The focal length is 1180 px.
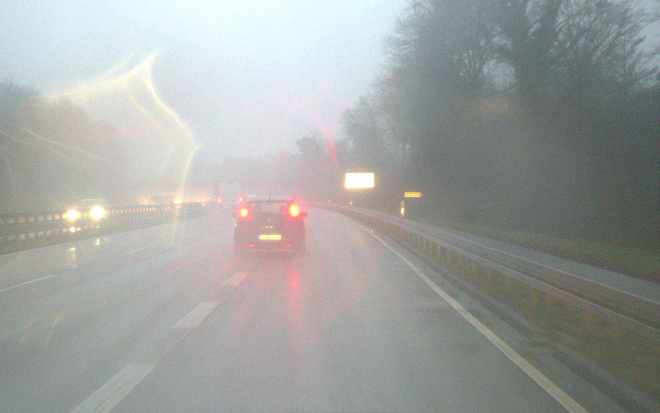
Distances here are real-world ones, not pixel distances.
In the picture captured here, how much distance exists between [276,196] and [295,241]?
3.52 ft

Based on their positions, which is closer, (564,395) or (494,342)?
(564,395)

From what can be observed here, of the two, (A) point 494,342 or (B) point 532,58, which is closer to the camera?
(A) point 494,342

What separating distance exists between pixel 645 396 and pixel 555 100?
5621 centimetres

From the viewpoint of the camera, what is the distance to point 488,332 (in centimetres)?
1357

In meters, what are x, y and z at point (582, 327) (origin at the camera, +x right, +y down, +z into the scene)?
(2.74, 1.33, 12.65)

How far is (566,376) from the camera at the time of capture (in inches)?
392

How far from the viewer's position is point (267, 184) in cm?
2620

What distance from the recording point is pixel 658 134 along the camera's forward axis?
3946cm

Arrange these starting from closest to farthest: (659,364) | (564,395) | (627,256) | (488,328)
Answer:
(564,395) → (659,364) → (488,328) → (627,256)

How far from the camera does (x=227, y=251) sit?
85.7 feet

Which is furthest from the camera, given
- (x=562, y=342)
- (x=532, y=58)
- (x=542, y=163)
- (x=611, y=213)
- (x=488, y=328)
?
(x=532, y=58)

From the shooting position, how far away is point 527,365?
414 inches

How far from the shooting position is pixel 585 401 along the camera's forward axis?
857cm

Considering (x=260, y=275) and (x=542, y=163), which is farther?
(x=542, y=163)

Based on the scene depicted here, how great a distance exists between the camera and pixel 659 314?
546 inches

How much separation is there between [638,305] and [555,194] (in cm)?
3589

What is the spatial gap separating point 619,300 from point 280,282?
1191cm

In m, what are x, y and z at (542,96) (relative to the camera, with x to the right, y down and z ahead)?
(11.63, -5.67, 63.75)

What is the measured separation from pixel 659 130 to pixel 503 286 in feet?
77.4

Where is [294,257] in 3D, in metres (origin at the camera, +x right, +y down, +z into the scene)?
(-0.73, 1.23, 26.20)

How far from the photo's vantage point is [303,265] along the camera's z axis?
26182 mm

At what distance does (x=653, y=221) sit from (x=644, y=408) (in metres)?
27.8
